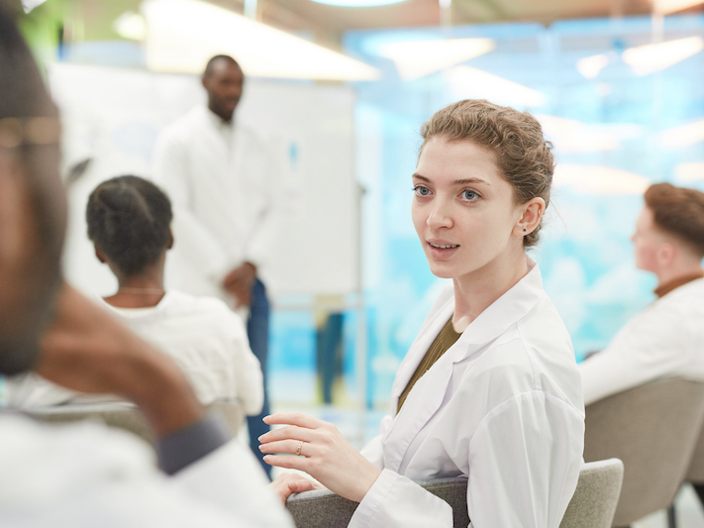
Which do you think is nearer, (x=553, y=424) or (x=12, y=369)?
(x=12, y=369)

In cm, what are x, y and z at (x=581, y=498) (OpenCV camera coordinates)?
(37, 38, 102)

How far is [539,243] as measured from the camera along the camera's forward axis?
1.34 metres

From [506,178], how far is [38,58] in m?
0.99

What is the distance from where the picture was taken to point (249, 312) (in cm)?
264

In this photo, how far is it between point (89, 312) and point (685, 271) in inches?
81.8

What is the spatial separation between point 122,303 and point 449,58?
12.4ft

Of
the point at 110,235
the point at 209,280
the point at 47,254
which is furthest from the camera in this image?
the point at 209,280

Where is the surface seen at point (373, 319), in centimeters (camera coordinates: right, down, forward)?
(16, 42, 474)

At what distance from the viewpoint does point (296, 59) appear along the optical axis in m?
4.42

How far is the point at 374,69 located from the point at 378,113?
32cm

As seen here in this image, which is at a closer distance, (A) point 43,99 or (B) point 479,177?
(A) point 43,99

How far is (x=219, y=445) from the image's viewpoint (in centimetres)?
35

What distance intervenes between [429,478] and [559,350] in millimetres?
301

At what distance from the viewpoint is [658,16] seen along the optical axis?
452 cm

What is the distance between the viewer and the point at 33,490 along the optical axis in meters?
0.23

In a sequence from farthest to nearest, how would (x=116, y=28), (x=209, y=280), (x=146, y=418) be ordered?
(x=116, y=28) → (x=209, y=280) → (x=146, y=418)

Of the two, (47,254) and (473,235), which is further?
(473,235)

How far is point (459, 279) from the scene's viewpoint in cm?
125

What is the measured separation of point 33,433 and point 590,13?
5.00 metres

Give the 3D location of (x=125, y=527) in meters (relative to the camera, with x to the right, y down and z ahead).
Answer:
(-0.09, 0.10, 0.24)

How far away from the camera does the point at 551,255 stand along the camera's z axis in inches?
181

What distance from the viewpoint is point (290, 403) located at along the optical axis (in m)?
4.37
